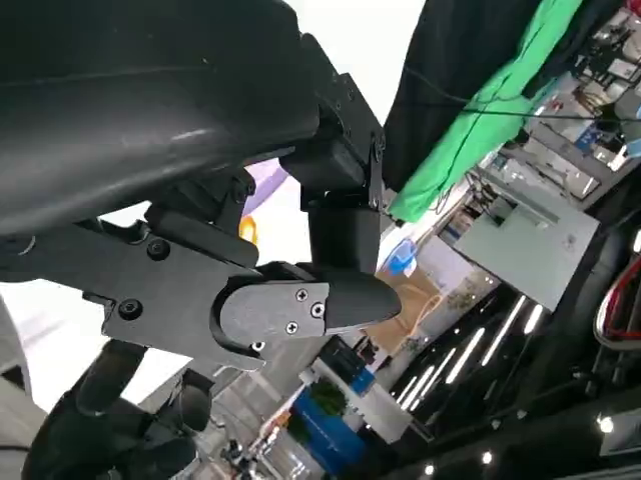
The surface at column 514, row 19: less than 0.94 m from camera? Reply YES or NO.
YES
The surface at column 495, row 113: less than 0.3 m from camera? Reply YES or NO.
NO
The surface at column 14, row 331: less than 0.2 m from camera? Reply YES or NO.
NO
